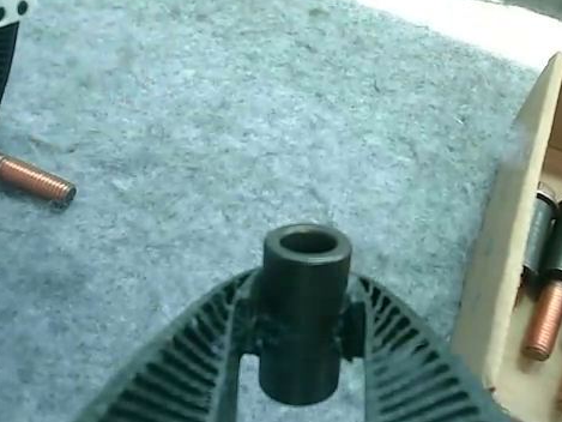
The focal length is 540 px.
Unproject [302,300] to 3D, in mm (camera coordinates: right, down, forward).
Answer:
(4, 18, 110)

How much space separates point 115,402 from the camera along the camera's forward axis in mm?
80

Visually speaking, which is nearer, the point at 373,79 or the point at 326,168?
the point at 326,168

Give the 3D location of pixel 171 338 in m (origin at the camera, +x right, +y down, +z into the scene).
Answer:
(-0.018, 0.022, 0.096)

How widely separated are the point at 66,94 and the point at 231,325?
18.4 cm

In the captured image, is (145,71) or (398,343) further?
(145,71)

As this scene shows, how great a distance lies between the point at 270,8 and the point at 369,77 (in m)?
0.07

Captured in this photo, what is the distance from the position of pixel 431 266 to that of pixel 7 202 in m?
0.17

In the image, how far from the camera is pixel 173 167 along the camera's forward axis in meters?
0.23

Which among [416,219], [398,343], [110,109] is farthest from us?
[110,109]

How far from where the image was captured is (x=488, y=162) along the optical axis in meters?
0.24

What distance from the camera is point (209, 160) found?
0.23 m

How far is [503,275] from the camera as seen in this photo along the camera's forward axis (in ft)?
0.51

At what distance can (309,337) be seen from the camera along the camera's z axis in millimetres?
112

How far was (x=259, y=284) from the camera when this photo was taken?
117 millimetres

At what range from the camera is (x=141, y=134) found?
9.45 inches

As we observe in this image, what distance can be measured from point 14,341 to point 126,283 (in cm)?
3.8

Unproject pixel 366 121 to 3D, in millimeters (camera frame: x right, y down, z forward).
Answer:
(40, -43, 254)

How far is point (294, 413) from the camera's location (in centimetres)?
18.1

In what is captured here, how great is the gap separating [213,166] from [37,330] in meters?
0.09

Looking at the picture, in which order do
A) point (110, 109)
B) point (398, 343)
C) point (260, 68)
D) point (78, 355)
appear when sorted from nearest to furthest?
point (398, 343) < point (78, 355) < point (110, 109) < point (260, 68)

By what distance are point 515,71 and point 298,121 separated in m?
0.13

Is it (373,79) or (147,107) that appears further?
(373,79)
